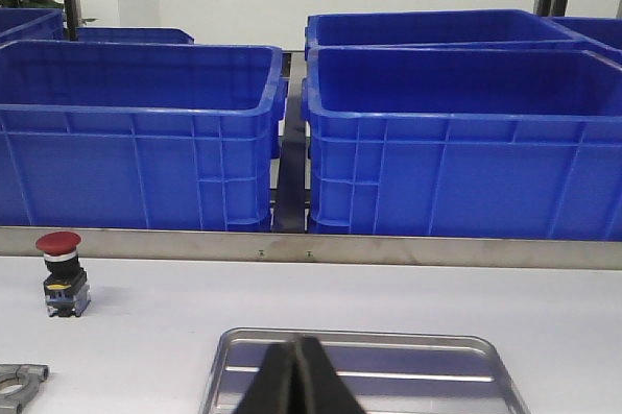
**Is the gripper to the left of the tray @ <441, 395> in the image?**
yes

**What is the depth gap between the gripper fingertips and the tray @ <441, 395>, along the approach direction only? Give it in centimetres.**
22.2

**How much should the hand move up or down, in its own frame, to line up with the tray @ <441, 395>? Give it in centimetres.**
down 17.6

